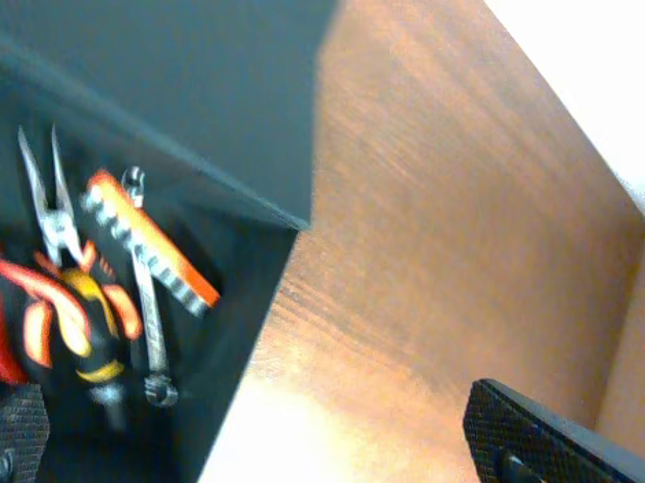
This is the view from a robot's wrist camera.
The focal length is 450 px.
- What is the distance between the camera and the small wrench at (162, 395) (centimetres)?
- 31.7 cm
- How far to the left or right of where the gripper is pointing is the small wrench at (162, 395) (centimetres)?
- 6.9 cm to the left
